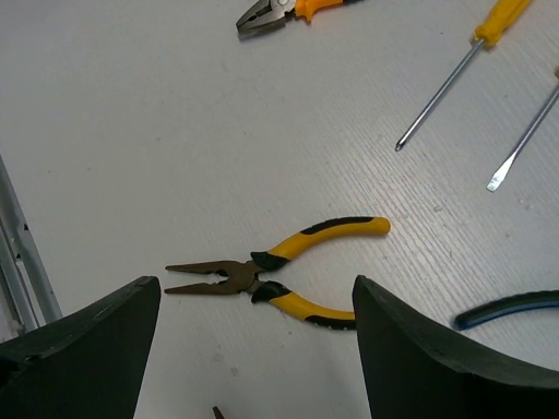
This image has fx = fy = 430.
To come in line with the gripper, the screwdriver at column 499, row 21 has to travel across the image to the left.
The yellow-black pliers at column 242, row 275, as compared with the screwdriver at column 499, row 21, is found further to the left in the image.
Considering only the image's vertical axis, the way the yellow-black pliers at column 242, row 275 lies from the screwdriver at column 499, row 21 is down.
